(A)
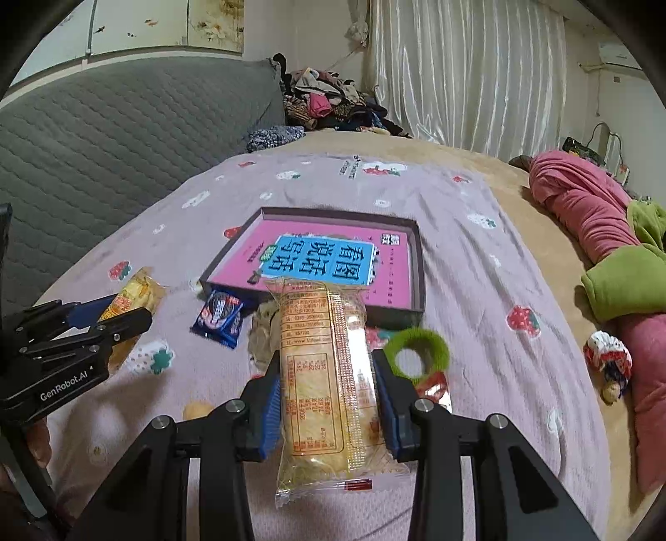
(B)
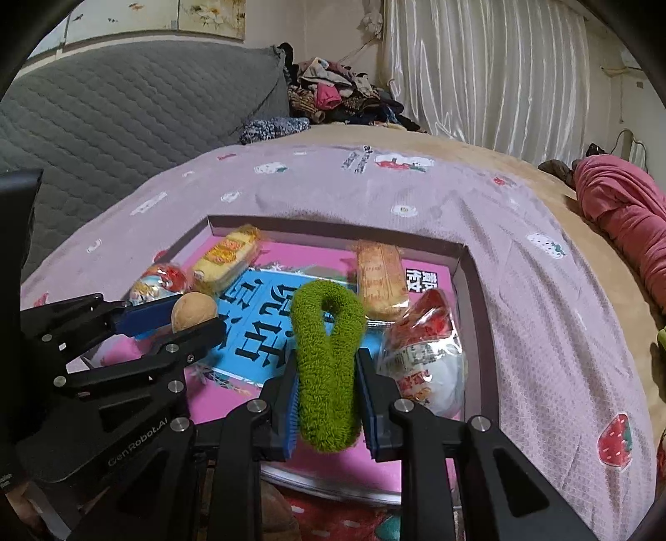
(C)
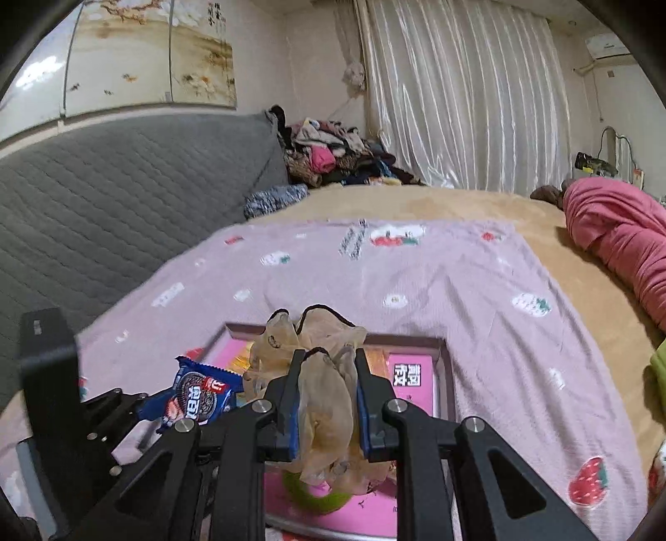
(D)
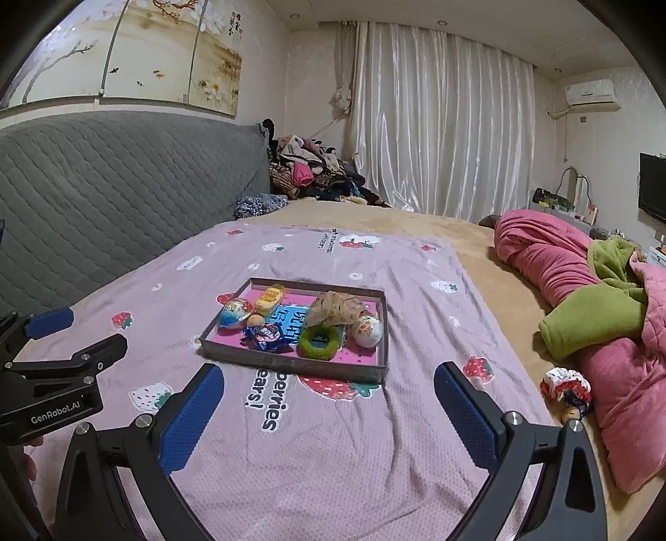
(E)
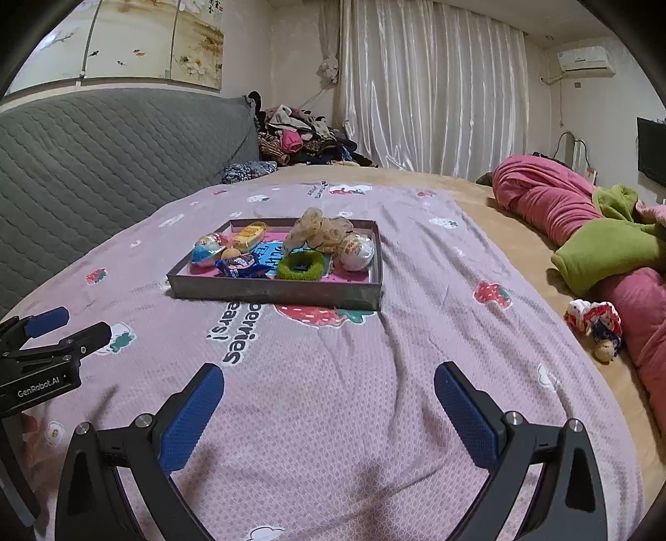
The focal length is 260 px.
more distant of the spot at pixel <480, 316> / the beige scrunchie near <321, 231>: beige scrunchie near <321, 231>
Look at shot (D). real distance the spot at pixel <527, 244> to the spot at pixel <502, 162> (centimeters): 232.2
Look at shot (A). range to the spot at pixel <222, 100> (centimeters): 88.3
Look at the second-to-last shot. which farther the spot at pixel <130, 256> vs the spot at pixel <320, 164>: spot at pixel <320, 164>
